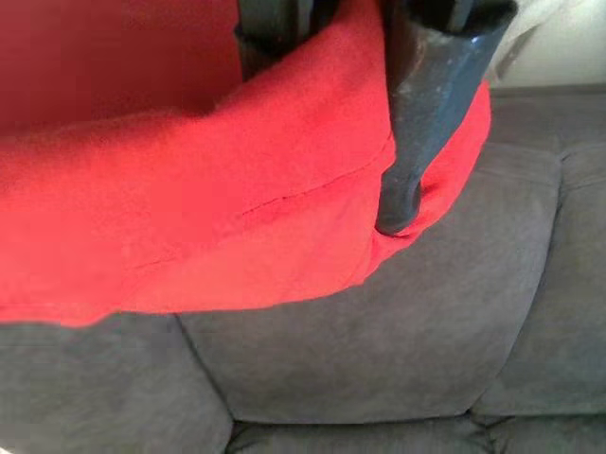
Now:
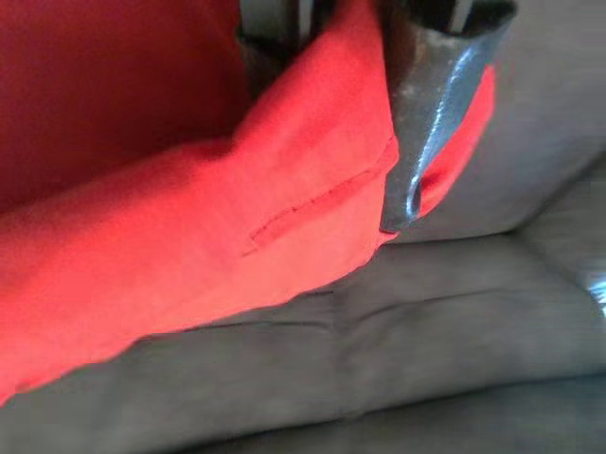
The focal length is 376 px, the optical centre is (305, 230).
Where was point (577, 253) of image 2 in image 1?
out of view
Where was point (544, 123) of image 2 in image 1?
out of view
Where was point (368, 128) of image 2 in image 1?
moved
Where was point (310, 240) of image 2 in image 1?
moved
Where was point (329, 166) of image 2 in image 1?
moved
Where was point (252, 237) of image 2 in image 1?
moved
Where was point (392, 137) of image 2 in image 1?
moved
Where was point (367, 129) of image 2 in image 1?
moved
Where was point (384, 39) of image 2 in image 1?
on the gripper
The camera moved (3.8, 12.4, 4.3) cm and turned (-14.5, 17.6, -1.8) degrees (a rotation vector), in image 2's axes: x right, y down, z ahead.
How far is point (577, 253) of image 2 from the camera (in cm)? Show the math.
Match in image 1: out of view, so can't triangulate
Depth by eye ≈ 82.5 cm
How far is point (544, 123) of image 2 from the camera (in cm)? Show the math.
Match in image 1: out of view, so can't triangulate
Depth by eye ≈ 53.3 cm
